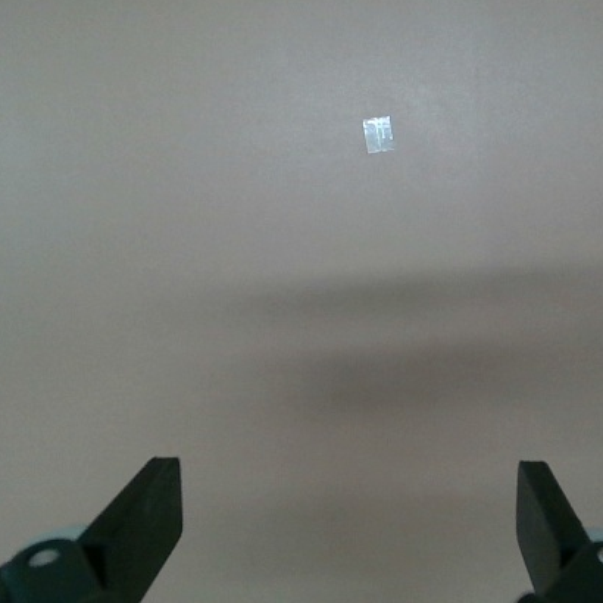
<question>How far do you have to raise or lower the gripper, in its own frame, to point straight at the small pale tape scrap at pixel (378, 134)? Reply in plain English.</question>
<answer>The gripper's vertical error to the small pale tape scrap at pixel (378, 134), expressed in its own frame, is 14 cm up.</answer>
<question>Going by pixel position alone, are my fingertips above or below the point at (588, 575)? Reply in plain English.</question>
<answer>The fingertips appear above the point at (588, 575) in the picture.</answer>
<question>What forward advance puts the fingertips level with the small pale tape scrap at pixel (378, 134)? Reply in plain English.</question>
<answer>To be level with the small pale tape scrap at pixel (378, 134), the gripper must still advance 37 cm.</answer>
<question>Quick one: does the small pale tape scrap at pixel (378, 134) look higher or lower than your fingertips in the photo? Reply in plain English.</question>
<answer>The small pale tape scrap at pixel (378, 134) is higher in the photo.</answer>
